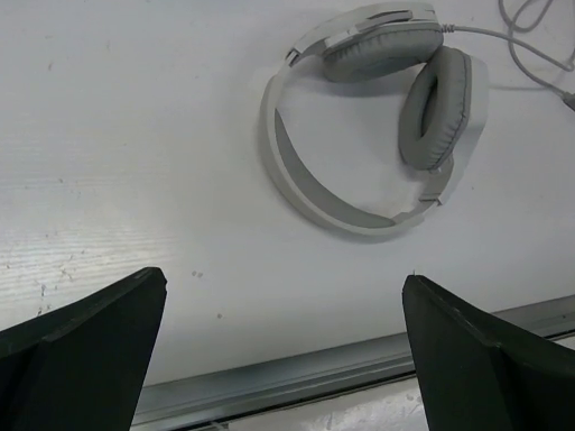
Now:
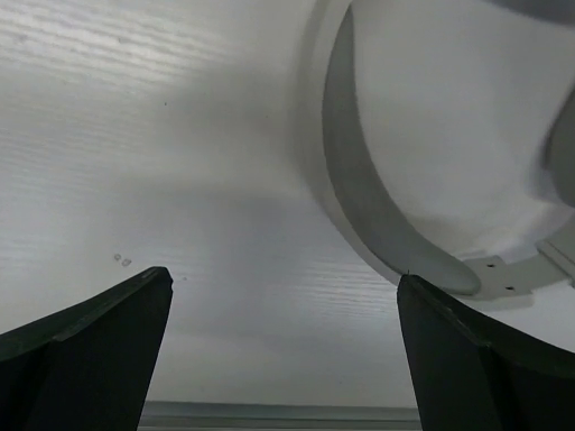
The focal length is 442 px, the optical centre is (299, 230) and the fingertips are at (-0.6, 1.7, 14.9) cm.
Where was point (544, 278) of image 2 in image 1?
[425, 207]
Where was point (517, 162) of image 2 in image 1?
[386, 163]
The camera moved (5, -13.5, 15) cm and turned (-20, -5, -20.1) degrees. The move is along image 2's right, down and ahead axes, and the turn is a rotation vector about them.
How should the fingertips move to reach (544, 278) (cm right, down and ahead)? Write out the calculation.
Same point in image 1: (425, 207)
Lens distortion: small
Corrected for the turn = (425, 207) rotated by (20, 5, 20.1) degrees = (506, 101)
Parallax in y = 101 − 278 = -177 px
Pixels from centre = 101 − 230 = -129 px
Depth = (focal length × move down − pixels from centre × move ahead) / parallax = (442 × (-13.5) − (-129) × 15) / (-177) = (-5967 − (-1935)) / (-177) = -4032 / (-177) = 22.8 cm
Right of the camera ≈ 12.8 cm
Down from the camera ≈ 2.5 cm
Offset = (right, down, depth) − fingertips = (12.8, 2.5, 22.8) − (-0.6, 1.7, 14.9) = (13.4, 0.8, 7.9) cm
Between the fingers? no
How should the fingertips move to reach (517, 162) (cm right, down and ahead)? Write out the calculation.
Same point in image 1: (386, 163)
Lens distortion: small
Corrected for the turn = (386, 163) rotated by (20, 5, 20.1) degrees = (488, 37)
Parallax in y = 37 − 162 = -125 px
Pixels from centre = 37 − 230 = -193 px
Depth = (focal length × move down − pixels from centre × move ahead) / parallax = (442 × (-13.5) − (-193) × 15) / (-125) = (-5967 − (-2895)) / (-125) = -3072 / (-125) = 24.6 cm
Right of the camera = (x − centre x) × depth / focal length = (517 − 299) × 24.6 / 442 = 12.1 cm
Down from the camera = (y − centre y) × depth / focal length = (162 − 230) × 24.6 / 442 = -3.8 cm
Offset = (right, down, depth) − fingertips = (12.1, -3.8, 24.6) − (-0.6, 1.7, 14.9) = (12.7, -5.5, 9.7) cm
Between the fingers? no
